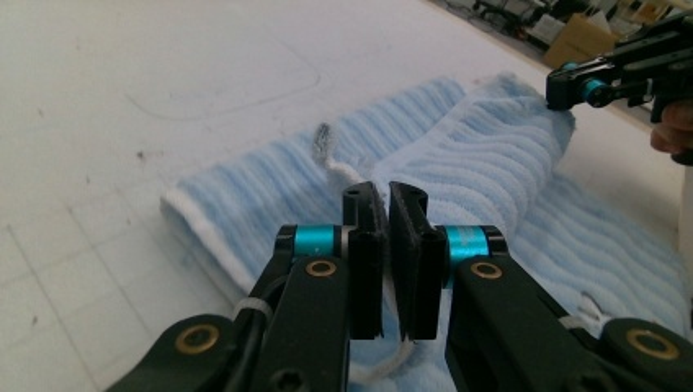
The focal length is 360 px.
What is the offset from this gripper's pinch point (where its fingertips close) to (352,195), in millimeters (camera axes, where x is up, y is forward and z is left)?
(8, -9, 8)

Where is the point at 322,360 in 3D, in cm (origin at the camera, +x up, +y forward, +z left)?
(-2.3, 4.9, 0.3)

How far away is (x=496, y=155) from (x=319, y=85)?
144mm

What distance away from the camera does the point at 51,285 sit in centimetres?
12.9

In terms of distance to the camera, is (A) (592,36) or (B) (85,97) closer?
(B) (85,97)

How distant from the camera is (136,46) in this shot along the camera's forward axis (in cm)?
24.9

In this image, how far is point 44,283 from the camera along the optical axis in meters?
0.13

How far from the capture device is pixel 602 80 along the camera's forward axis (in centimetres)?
24.4

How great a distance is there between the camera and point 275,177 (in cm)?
18.5

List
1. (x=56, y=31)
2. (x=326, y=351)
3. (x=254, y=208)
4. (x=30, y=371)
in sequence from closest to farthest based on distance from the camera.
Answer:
1. (x=326, y=351)
2. (x=30, y=371)
3. (x=254, y=208)
4. (x=56, y=31)

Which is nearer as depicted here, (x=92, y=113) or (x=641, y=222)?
(x=92, y=113)

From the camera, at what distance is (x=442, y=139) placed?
246mm

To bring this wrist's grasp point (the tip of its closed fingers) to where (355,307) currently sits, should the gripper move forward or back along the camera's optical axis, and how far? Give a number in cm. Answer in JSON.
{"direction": "back", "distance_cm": 3.1}

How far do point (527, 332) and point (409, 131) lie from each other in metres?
0.21

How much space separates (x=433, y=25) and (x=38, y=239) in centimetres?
49.0

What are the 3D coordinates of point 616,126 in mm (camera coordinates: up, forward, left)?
(82, 415, -319)

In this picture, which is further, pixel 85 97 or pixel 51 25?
pixel 51 25

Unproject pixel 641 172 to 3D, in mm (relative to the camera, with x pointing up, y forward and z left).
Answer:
(24, 347, -291)

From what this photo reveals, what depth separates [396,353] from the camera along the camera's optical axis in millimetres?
118

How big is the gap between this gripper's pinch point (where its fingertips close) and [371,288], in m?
0.03

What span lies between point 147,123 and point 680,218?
41.6cm

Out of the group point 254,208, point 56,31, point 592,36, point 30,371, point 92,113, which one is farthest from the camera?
point 592,36

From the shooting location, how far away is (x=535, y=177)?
0.23m

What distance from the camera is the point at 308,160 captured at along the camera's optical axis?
0.657ft

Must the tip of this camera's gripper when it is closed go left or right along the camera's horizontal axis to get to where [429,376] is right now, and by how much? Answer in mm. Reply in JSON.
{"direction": "right", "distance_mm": 20}

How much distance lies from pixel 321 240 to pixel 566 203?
0.25 metres

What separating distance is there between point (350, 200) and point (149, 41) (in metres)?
0.24
